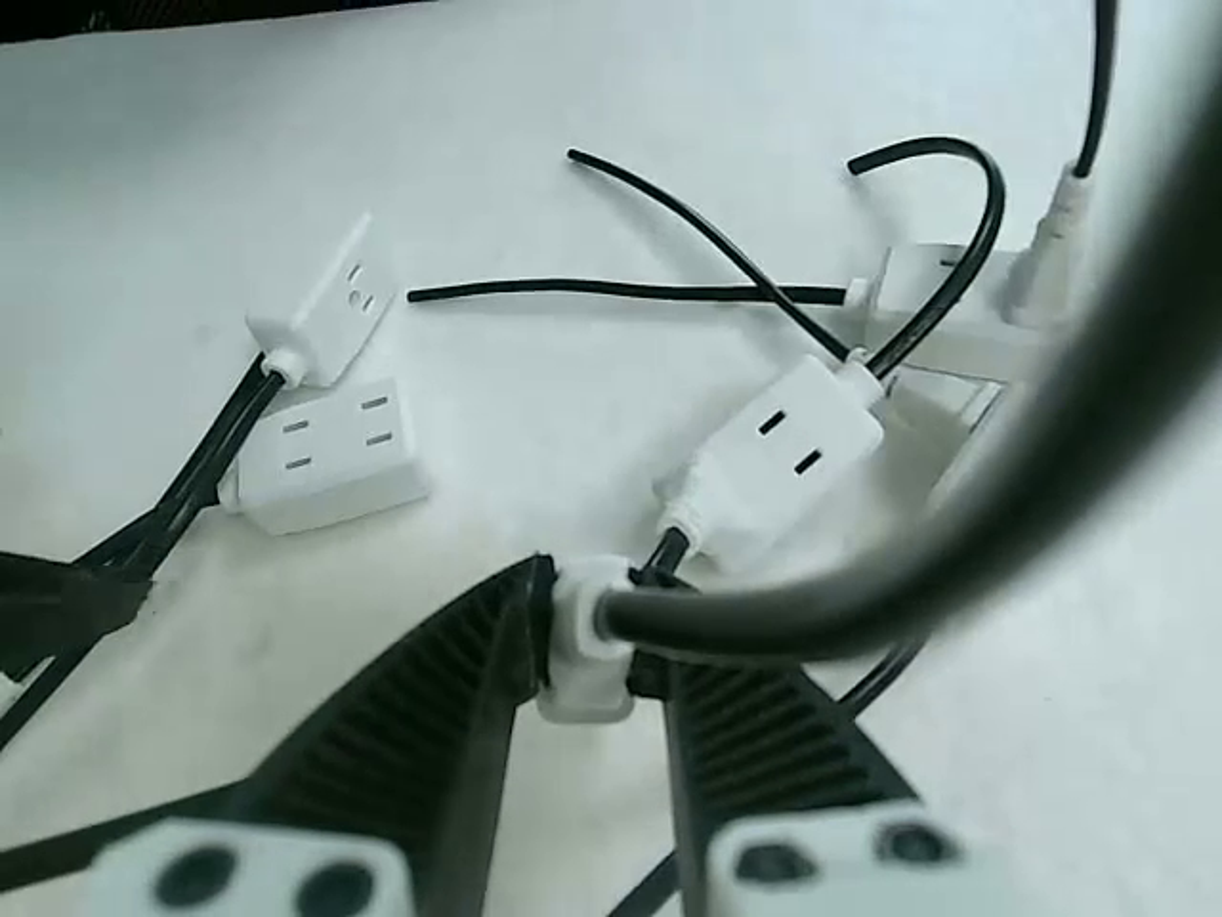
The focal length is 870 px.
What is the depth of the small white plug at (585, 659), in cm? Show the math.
Actual span ≈ 2.4 cm
Edges: (585, 560), (585, 723)
Apparent span = 723 − 560 = 163 px
Depth = focal length × actual span ÷ apparent span = 870 × 2.4 ÷ 163 = 12.8 cm
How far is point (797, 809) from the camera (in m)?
0.082
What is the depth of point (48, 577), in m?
0.181
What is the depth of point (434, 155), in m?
0.300
